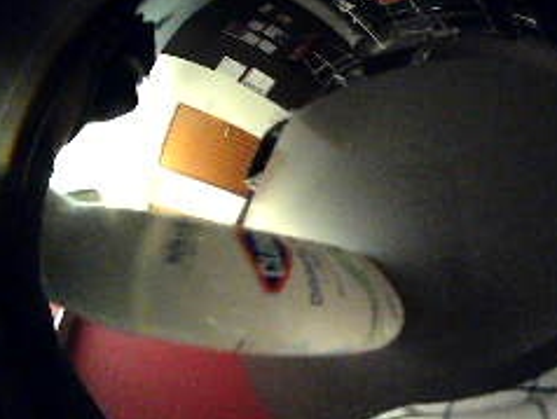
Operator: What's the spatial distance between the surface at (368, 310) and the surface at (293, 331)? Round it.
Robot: 2 inches
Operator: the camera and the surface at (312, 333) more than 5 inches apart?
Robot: no
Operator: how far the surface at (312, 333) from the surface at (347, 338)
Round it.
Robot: 1 inch
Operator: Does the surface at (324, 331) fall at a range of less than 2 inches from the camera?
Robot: no
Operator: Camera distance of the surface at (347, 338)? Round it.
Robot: 3 inches
